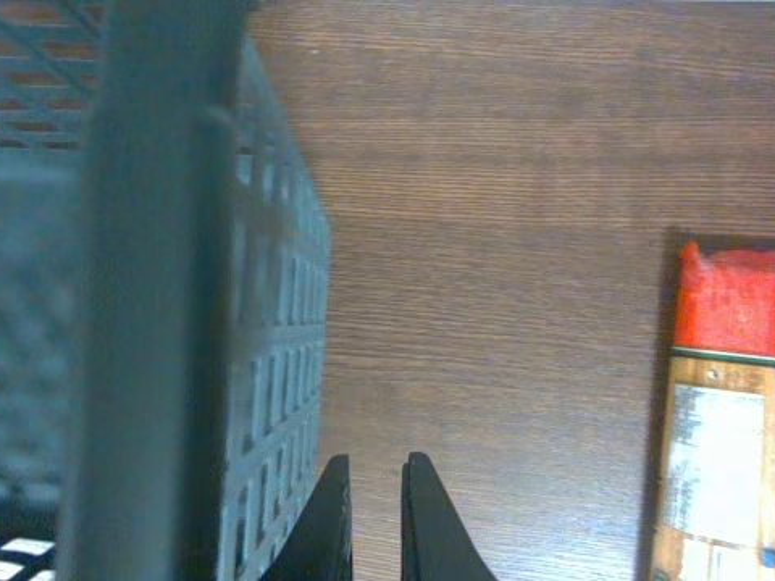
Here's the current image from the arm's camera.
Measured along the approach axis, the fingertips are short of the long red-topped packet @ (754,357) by 172 millimetres.
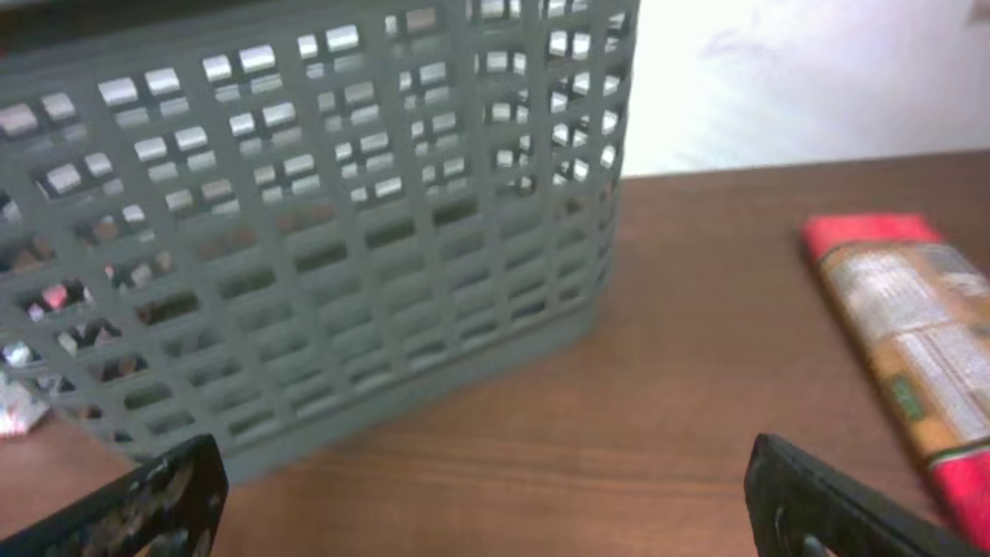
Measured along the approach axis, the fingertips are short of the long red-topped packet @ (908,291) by 220 millimetres.
